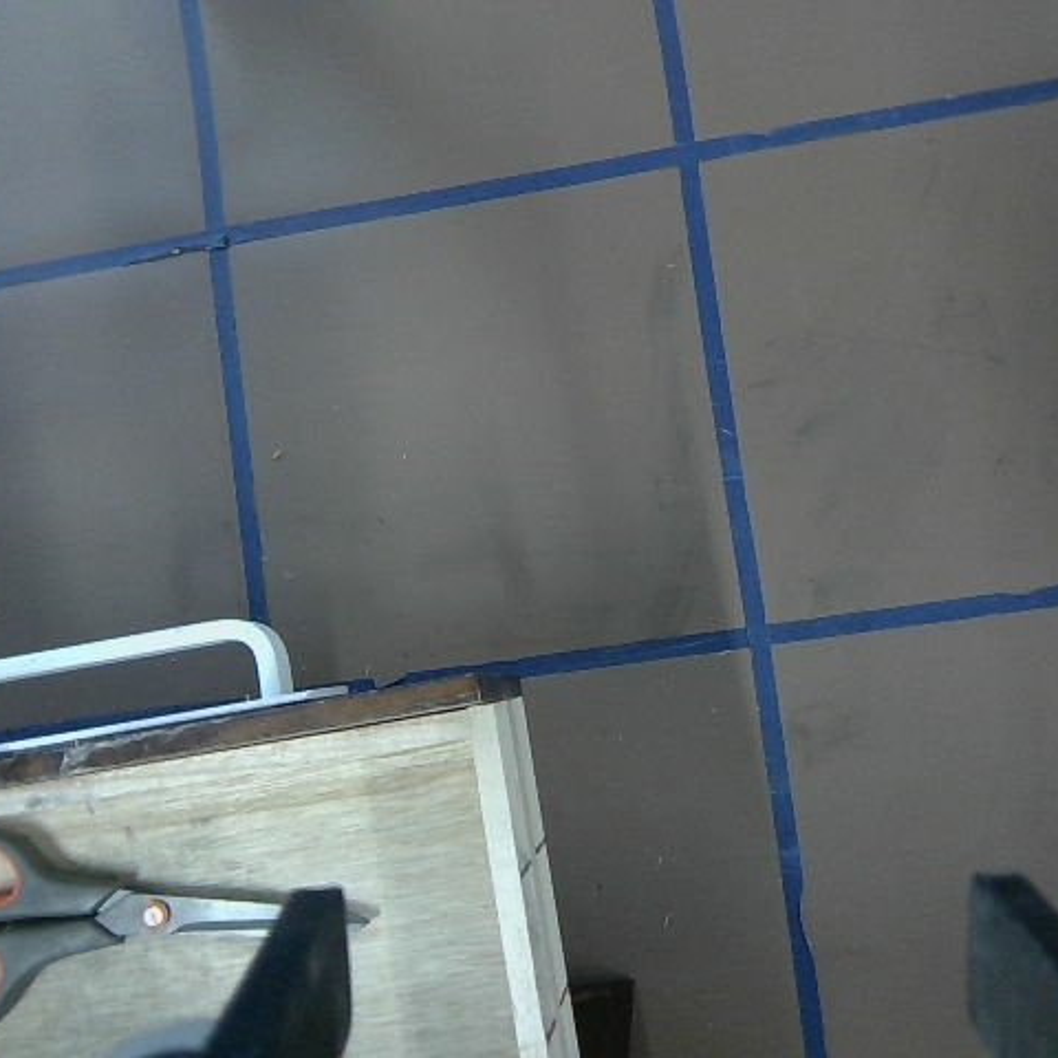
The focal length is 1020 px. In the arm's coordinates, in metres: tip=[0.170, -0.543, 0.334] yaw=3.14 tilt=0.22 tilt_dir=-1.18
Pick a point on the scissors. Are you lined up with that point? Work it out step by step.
Scissors: at (20, 909)
Spot straight below the gripper: (671, 722)
Gap right in the picture: about -0.246 m
Gap up in the picture: about -0.056 m
Picture right, in the arm's axes = (cos(yaw), sin(yaw)) = (cos(3.14), sin(3.14)) = (-1.000, 0.002)
Picture up, in the arm's axes = (-sin(yaw), cos(yaw)) = (-0.002, -1.000)
Move = gap right * picture right + gap up * picture up = -0.246 * (-1.000, 0.002) + (-0.056) * (-0.002, -1.000) = (0.246, 0.056) m
New position = tip + move = (0.170, -0.543) + (0.246, 0.056) = (0.416, -0.487) m
Distance to move = sqrt(0.246^2 + 0.056^2) = 0.252 m
Lined up (within 0.02 m)? 0.252 >= 0.02, so no
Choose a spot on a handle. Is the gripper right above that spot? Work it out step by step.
Handle: at (9, 953)
Spot straight below the gripper: (671, 722)
Gap right in the picture: about -0.251 m
Gap up in the picture: about -0.072 m
Picture right, in the arm's axes = (cos(yaw), sin(yaw)) = (cos(3.14), sin(3.14)) = (-1.000, 0.002)
Picture up, in the arm's axes = (-sin(yaw), cos(yaw)) = (-0.002, -1.000)
Move = gap right * picture right + gap up * picture up = -0.251 * (-1.000, 0.002) + (-0.072) * (-0.002, -1.000) = (0.251, 0.071) m
New position = tip + move = (0.170, -0.543) + (0.251, 0.071) = (0.421, -0.472) m
Distance to move = sqrt(0.251^2 + 0.071^2) = 0.261 m
Lined up (within 0.02 m)? 0.261 >= 0.02, so no
